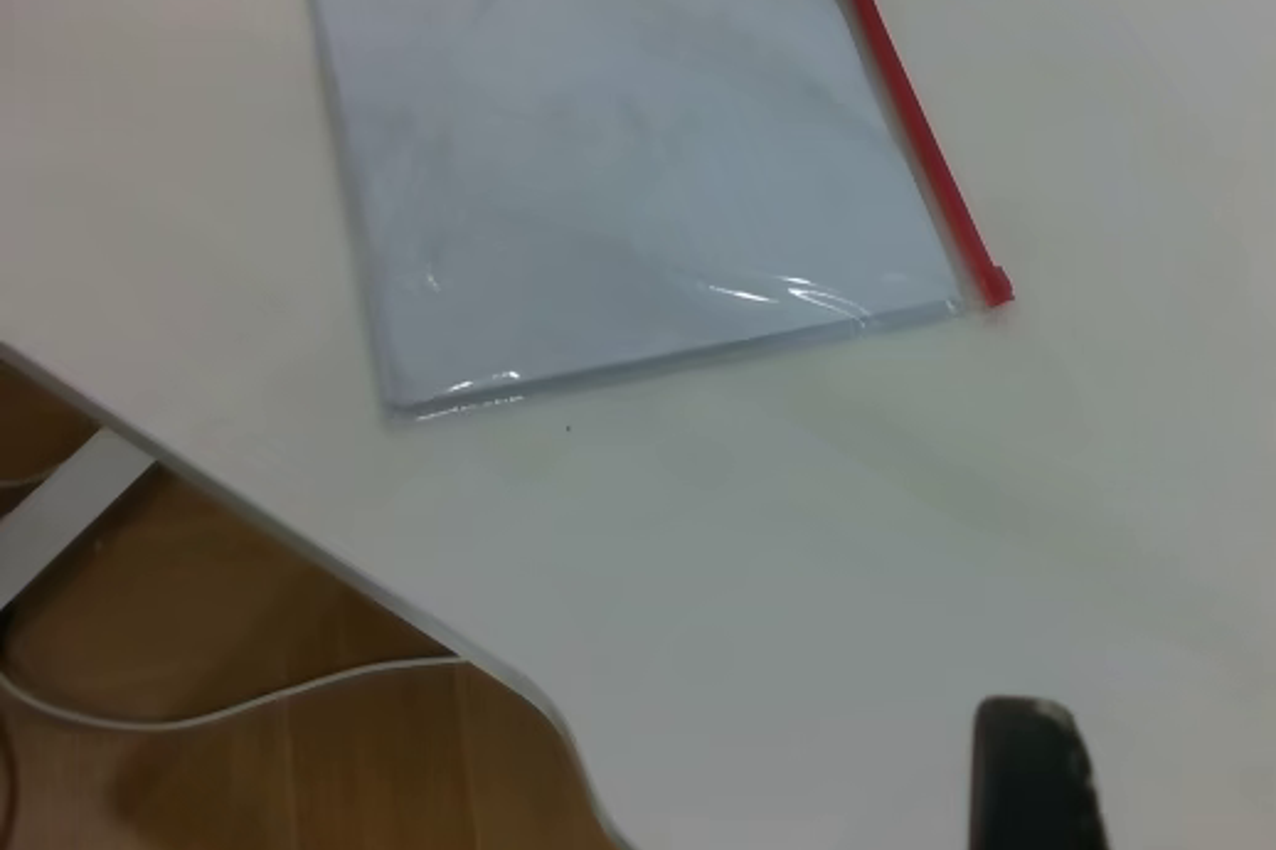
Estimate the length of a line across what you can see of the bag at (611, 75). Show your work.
Actual span ≈ 23.2 cm
Edges: (333, 128), (883, 24)
Span in the image = sqrt((883 - 333)^2 + (128 - 24)^2) = 560 px
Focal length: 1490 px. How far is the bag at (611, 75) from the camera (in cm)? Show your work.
Distance = focal length * actual span / span in the image = 1490 * 23.2 / 560 = 61.7 cm
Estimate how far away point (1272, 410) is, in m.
0.565
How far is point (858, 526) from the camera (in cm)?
52.2
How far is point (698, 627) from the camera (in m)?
0.496
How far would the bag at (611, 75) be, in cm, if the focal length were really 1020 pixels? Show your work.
Distance = focal length * actual span / span in the image = 1020 * 23.2 / 560 = 42.3 cm
